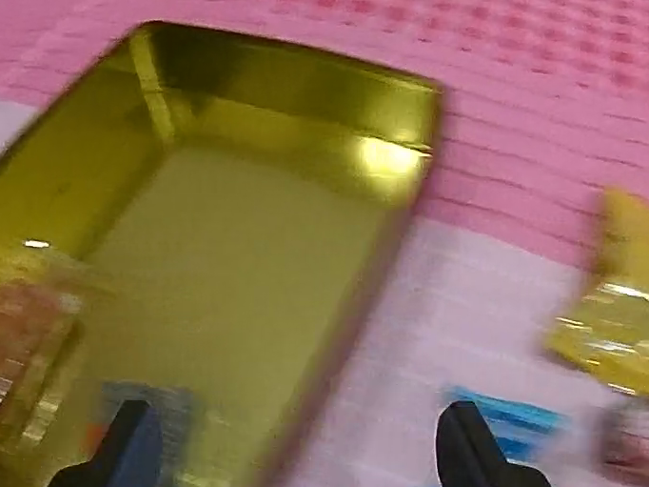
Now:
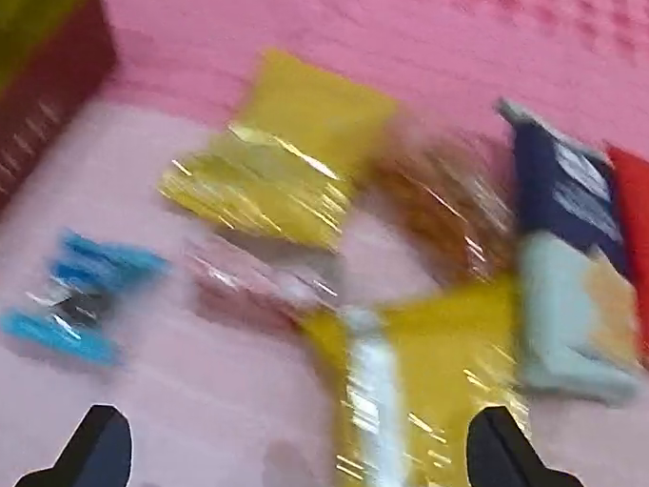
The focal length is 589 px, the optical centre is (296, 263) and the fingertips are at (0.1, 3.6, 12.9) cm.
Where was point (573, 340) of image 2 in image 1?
out of view
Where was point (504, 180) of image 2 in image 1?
out of view
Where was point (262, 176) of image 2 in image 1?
[637, 333]
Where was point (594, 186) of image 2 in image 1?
out of view
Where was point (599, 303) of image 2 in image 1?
out of view
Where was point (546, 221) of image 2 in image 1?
out of view
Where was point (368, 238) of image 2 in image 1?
out of view
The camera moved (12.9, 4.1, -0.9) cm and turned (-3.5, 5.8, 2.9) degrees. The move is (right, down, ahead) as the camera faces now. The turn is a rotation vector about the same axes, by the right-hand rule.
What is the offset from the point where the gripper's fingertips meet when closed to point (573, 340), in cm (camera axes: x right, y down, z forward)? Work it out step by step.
Same point in image 1: out of view, so can't triangulate
Estimated depth ~ 16.9 cm
Right of the camera ~ 8.7 cm
Down from the camera ~ 2.4 cm
Offset = (right, down, depth) - fingertips = (8.7, 2.4, 16.9) - (0.1, 3.6, 12.9) = (8.6, -1.2, 4.0) cm
Between the fingers? no
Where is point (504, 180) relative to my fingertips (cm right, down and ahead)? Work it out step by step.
Same point in image 1: out of view, so can't triangulate
Estimated depth ~ 21.9 cm
Right of the camera ~ 8.2 cm
Down from the camera ~ -3.2 cm
Offset = (right, down, depth) - fingertips = (8.2, -3.2, 21.9) - (0.1, 3.6, 12.9) = (8.1, -6.8, 9.0) cm
Between the fingers? no
